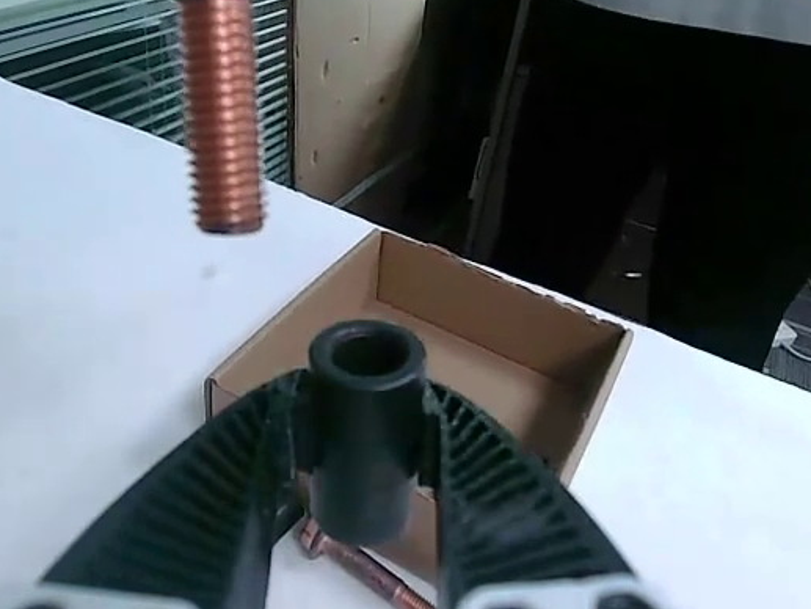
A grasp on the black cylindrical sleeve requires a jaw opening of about 2.0 centimetres.
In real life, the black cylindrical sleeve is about 4.4 centimetres long.
